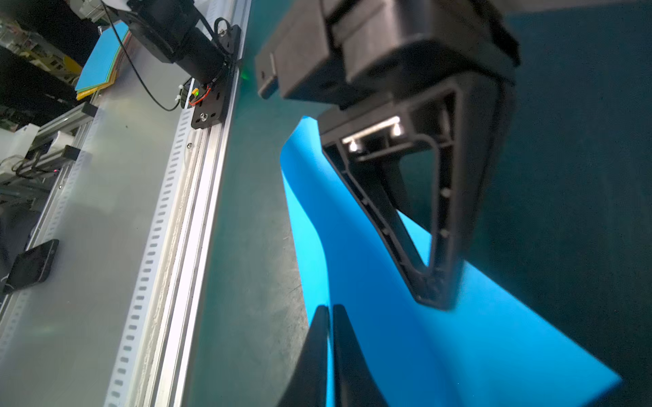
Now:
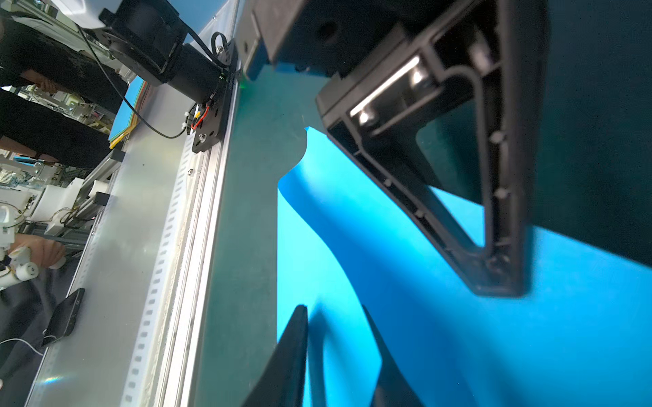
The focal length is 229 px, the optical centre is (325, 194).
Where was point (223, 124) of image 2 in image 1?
[225, 108]
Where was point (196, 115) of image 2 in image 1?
[192, 91]
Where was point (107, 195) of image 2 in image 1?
[77, 150]
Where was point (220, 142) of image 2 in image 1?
[221, 124]
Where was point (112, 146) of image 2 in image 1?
[80, 97]
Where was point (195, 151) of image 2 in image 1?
[194, 127]
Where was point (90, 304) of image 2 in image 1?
[66, 254]
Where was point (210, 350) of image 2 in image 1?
[215, 289]
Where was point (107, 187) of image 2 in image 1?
[74, 140]
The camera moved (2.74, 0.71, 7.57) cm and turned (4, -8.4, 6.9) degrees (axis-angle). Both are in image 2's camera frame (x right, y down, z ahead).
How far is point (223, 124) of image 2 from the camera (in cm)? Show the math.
Match in image 1: (225, 108)
Lens distortion: small
Corrected for the turn = (225, 108) rotated by (-4, 8.4, -6.9) degrees = (257, 139)
Parallax in x = 257 - 223 = 34 px
Pixels from centre = 257 - 325 = -68 px
Depth = (focal length * move right - pixels from centre * move ahead) / parallax = (229 * 2.74 - (-68) * 7.57) / 34 = (627.46 - (-514.76)) / 34 = 1142.22 / 34 = 33.6 cm
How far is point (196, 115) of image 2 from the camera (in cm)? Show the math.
Match in image 1: (192, 91)
Lens distortion: small, but non-square pixels can throw off triangulation
Depth ~ 40.1 cm
